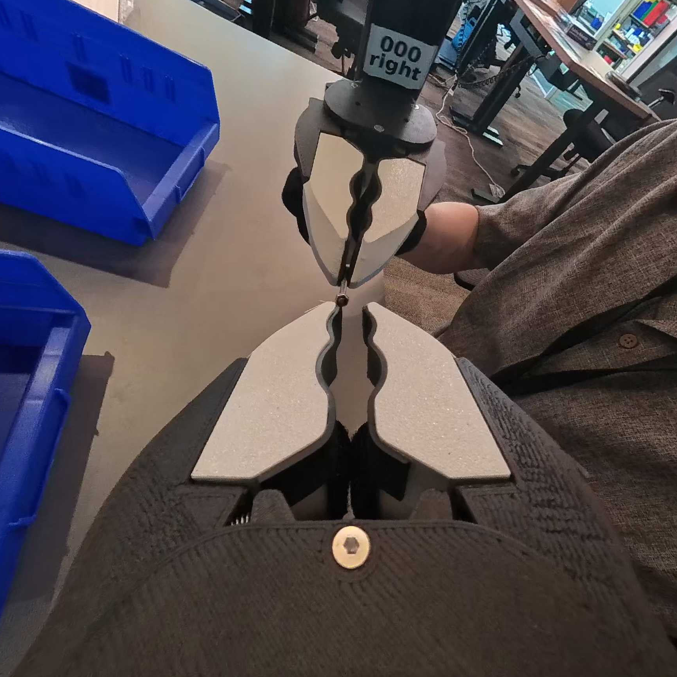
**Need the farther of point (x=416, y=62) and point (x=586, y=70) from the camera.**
Point (x=586, y=70)

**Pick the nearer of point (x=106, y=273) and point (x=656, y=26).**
Point (x=106, y=273)

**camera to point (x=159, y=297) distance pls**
324 mm

